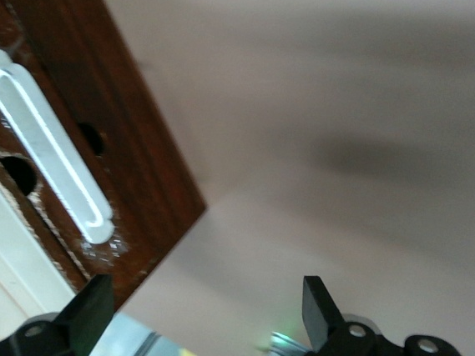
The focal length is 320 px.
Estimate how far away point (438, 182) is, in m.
0.31
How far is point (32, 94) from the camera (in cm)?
28.3
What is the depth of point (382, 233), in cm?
37.6
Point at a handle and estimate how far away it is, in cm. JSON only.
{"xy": [11, 85], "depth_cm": 28.1}
